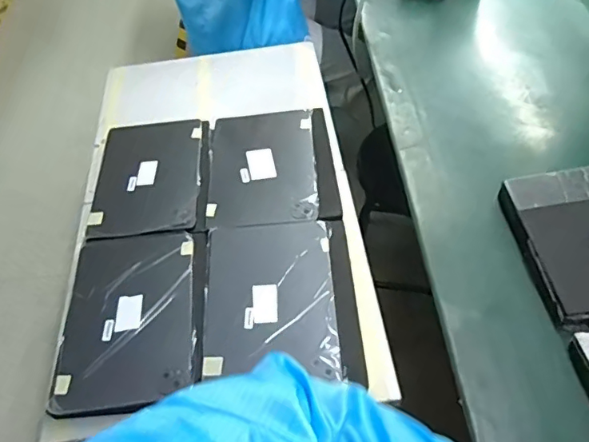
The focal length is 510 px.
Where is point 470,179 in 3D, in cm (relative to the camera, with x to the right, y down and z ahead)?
(22.1, -4.9, 65.6)

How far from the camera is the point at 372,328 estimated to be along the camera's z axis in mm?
636

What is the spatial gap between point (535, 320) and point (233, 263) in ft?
1.251

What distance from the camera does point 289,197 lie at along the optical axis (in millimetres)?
773

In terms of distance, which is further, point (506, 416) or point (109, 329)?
point (109, 329)

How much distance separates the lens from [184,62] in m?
1.071

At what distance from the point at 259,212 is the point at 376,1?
513 mm

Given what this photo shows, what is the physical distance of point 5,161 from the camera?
5.871 ft

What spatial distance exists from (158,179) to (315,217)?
0.267m

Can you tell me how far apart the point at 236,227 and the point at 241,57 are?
488mm

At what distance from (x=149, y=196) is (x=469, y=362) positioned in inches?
21.13

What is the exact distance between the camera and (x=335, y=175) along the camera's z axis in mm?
812

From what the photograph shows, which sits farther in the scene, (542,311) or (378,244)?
(378,244)

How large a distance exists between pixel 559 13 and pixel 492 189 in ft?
1.322

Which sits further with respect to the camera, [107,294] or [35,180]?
[35,180]

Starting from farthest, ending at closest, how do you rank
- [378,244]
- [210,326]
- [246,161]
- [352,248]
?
[378,244]
[246,161]
[352,248]
[210,326]

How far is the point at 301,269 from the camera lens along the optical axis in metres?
0.684

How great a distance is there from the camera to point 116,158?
856 mm

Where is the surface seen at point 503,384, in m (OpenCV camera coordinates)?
(0.197, 0.156, 0.470)

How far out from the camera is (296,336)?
0.615m

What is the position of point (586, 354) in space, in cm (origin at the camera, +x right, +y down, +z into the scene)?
(26.7, 12.4, 46.1)

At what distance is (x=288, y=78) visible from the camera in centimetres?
103.1

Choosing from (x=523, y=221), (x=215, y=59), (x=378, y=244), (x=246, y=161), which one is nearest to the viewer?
(x=523, y=221)
